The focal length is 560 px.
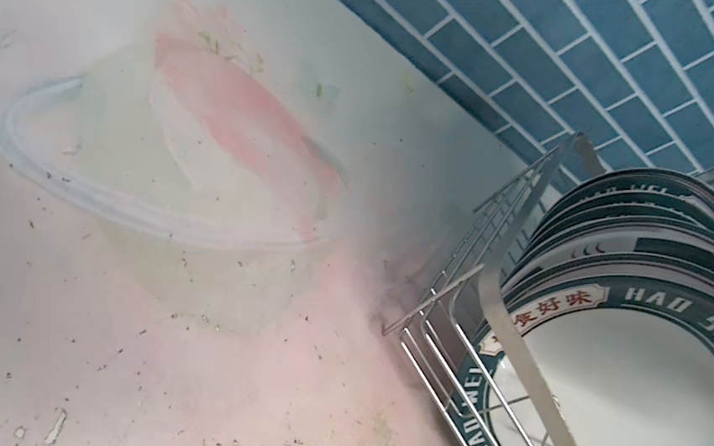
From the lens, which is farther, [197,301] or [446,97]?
[446,97]

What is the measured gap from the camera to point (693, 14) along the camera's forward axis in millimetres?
664

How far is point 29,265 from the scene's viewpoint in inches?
10.01

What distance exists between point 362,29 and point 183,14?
0.219 meters

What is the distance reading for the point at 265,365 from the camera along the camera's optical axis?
1.120 feet

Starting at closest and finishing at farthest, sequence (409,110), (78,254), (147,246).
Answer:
(78,254) → (147,246) → (409,110)

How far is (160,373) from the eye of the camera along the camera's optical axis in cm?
28.4

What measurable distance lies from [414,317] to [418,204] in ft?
0.369

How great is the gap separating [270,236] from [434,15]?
1.141ft

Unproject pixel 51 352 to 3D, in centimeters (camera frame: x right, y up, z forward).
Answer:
(-14.6, -5.7, 24.6)

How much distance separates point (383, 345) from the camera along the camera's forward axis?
43.5 centimetres

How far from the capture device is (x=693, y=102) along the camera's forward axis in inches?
30.34

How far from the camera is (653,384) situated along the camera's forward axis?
0.385 metres

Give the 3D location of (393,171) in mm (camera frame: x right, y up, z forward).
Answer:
(28, 38, 534)

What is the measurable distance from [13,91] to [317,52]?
0.274 m

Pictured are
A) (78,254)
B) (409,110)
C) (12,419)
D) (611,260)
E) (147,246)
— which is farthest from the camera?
(409,110)

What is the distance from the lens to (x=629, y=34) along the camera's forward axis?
67.8cm

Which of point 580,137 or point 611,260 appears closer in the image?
point 611,260

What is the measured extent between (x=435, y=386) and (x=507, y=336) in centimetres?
13.4

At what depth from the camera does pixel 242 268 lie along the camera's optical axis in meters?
0.356

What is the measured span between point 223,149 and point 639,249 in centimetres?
27.8

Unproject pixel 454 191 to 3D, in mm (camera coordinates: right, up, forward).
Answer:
(93, 23, 607)

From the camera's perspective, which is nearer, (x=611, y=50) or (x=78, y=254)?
(x=78, y=254)
